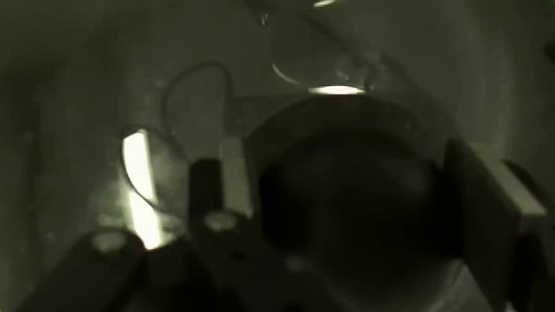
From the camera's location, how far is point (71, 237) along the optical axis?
21.4 cm

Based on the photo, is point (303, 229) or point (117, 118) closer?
point (303, 229)

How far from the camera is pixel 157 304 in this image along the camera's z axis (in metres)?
0.115

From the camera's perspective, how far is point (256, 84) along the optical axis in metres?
0.207

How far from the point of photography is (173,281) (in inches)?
4.64

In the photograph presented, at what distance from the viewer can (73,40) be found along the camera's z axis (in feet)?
0.679

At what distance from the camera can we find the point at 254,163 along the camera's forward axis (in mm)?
162

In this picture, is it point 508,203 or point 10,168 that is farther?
point 10,168

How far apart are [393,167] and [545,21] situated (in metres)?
0.079

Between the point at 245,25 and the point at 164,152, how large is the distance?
0.143 ft

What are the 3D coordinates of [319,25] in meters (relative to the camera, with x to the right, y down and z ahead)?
(0.012, -0.037, 0.206)

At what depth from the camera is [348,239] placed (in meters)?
0.156

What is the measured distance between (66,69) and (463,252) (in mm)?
120

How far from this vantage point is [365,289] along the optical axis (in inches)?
6.21

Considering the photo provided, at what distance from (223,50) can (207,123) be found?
0.071 ft

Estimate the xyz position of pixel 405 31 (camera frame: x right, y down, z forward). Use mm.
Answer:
(36, -35, 206)

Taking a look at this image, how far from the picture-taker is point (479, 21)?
20.6cm

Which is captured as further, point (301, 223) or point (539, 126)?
point (539, 126)

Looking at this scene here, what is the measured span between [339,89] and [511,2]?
0.053m

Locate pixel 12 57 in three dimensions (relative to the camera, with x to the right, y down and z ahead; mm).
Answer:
(-78, -29, 206)

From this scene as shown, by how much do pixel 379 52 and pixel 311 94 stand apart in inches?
0.88
